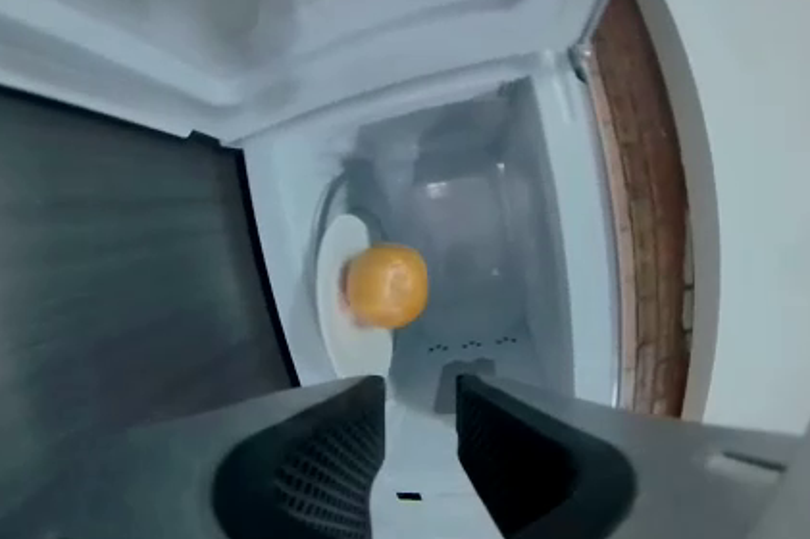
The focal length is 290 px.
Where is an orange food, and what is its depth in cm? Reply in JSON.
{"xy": [385, 276], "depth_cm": 21.3}
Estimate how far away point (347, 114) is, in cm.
17.4
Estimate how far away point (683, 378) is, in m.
0.60
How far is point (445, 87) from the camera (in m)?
0.16
